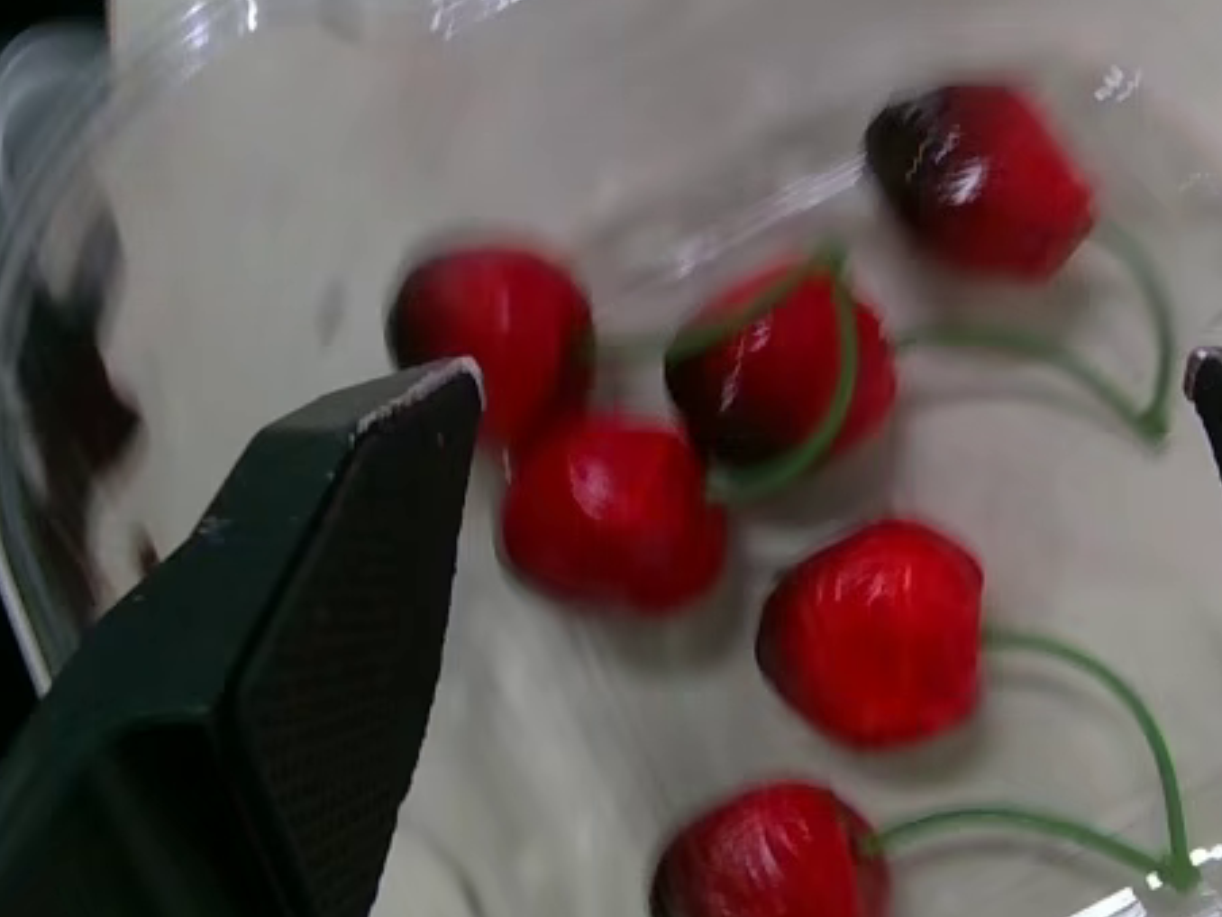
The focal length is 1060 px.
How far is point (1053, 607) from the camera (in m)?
0.151
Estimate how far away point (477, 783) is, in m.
0.159
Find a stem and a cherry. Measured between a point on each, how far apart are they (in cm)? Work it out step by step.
Stem: at (998, 639), depth ≈ 15.0 cm
Cherry: at (615, 520), depth ≈ 13.8 cm
Gap in the image plane ≈ 5.7 cm
Depth gap = 15.0 − 13.8 = 1.2 cm
Distance = √(gap in the image plane² + depth gap²) = √(5.7² + 1.2²) = 5.8 cm
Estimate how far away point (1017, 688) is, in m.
0.150
